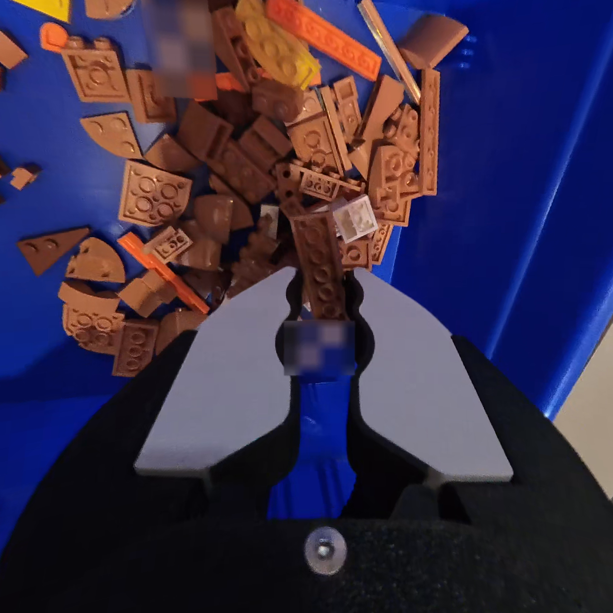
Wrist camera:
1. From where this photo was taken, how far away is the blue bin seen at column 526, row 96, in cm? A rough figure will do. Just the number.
10
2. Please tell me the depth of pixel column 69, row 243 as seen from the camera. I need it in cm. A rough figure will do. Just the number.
15
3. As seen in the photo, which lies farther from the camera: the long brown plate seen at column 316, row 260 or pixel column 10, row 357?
pixel column 10, row 357
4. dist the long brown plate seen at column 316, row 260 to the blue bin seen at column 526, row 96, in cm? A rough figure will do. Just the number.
8
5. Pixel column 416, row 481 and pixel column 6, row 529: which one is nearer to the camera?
pixel column 416, row 481
